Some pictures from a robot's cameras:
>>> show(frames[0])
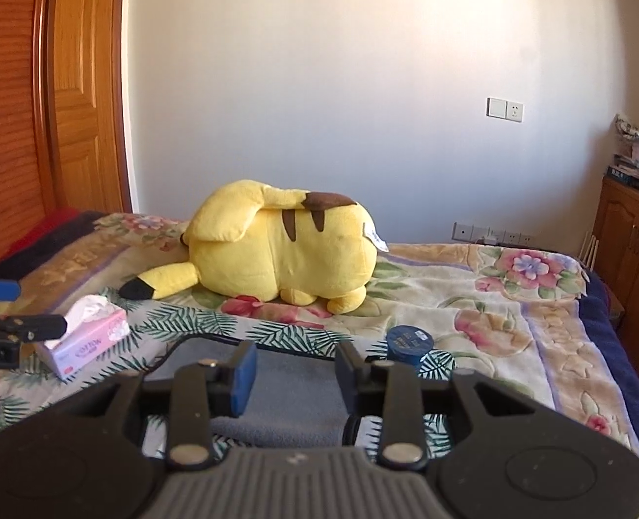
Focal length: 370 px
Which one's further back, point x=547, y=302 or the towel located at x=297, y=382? Point x=547, y=302
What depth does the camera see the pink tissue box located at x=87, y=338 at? About 18.2 inches
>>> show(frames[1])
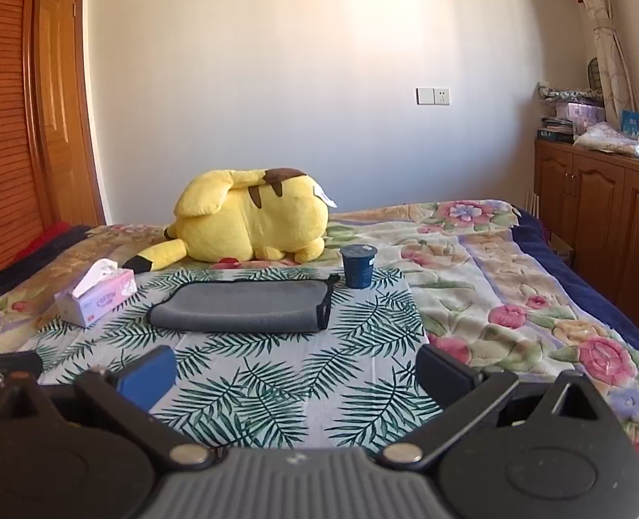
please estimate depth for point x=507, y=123 About 64.3 inches
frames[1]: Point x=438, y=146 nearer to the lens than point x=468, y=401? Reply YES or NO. NO
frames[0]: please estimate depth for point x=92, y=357 About 18.8 inches
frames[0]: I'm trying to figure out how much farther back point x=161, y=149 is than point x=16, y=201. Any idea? About 42.7 inches
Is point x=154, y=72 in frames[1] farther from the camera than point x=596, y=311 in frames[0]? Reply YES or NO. YES
